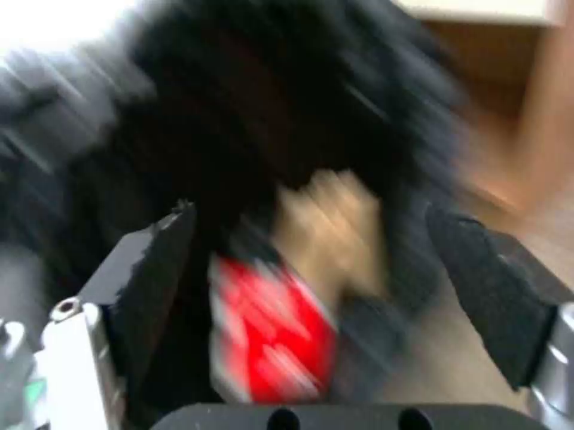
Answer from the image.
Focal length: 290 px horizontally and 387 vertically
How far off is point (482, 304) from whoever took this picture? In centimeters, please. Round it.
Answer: Approximately 9 centimeters
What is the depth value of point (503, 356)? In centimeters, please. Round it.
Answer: Approximately 9 centimeters
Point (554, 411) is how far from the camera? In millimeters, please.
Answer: Approximately 71 millimeters
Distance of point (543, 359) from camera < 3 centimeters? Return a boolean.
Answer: False
